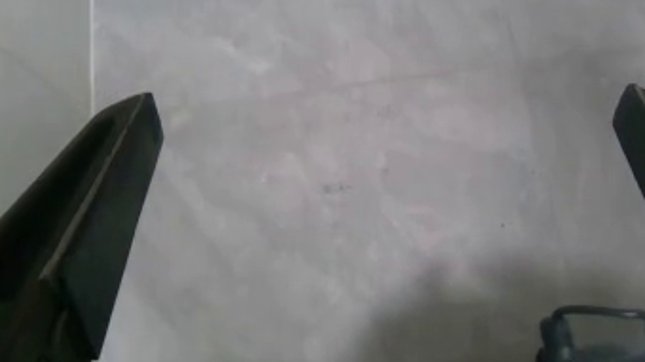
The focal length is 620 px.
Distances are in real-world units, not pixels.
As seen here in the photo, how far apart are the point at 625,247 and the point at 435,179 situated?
0.771 feet

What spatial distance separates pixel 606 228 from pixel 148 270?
0.55 metres

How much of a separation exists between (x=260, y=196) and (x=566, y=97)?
1.320 ft

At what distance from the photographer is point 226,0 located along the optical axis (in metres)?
0.84

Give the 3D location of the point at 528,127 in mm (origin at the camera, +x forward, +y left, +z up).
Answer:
(762, -257, 67)

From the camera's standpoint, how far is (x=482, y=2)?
80.5 cm

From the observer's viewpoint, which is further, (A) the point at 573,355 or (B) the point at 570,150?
(B) the point at 570,150

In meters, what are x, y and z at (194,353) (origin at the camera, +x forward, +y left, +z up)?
(0.744, 0.148, -0.200)

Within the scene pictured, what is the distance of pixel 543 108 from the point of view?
2.511ft

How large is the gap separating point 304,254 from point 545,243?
286 millimetres

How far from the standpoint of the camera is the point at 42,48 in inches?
27.96

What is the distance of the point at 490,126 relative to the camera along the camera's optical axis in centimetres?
76.7

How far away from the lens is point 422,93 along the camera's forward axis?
78.5 centimetres

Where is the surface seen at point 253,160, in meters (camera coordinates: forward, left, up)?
(0.788, 0.086, 0.027)

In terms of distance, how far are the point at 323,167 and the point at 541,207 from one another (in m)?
0.27

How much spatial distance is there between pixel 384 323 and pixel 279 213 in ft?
0.59

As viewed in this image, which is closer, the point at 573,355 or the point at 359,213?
the point at 573,355

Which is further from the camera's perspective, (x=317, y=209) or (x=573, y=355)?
(x=317, y=209)

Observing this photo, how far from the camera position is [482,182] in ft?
2.47

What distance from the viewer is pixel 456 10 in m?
0.81

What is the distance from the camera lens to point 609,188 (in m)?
0.74
